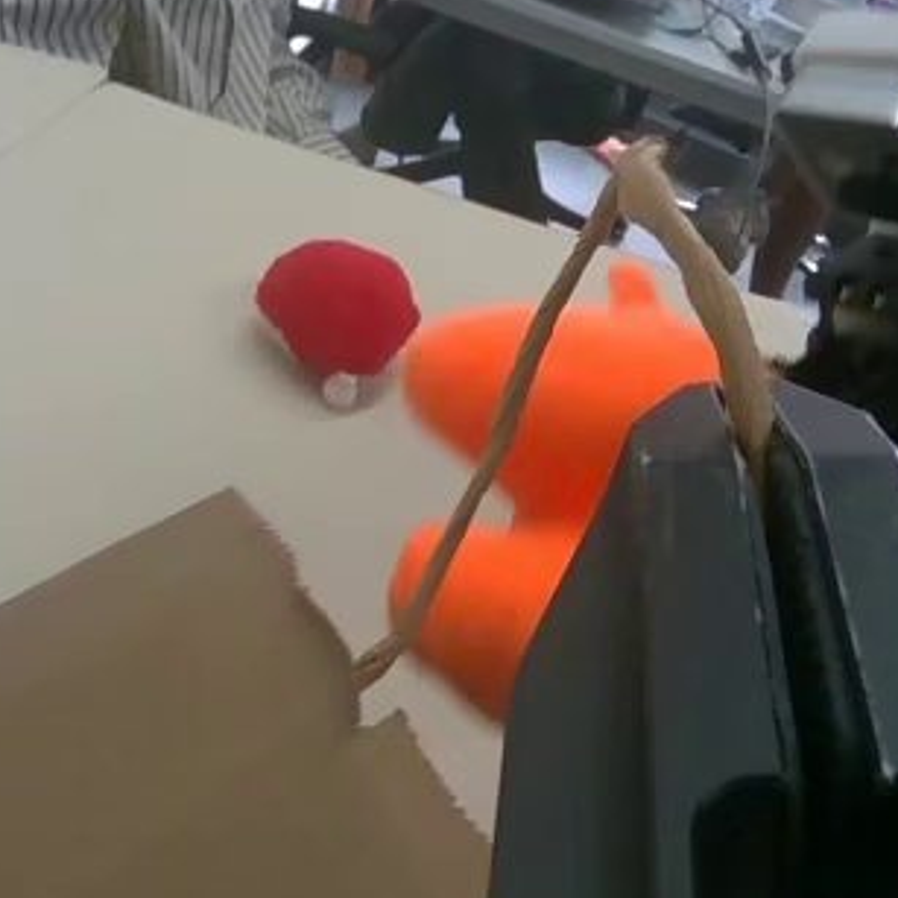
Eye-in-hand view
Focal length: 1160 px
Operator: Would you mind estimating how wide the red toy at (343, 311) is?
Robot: About 6.0 cm.
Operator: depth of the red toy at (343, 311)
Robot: About 46.2 cm from the camera.
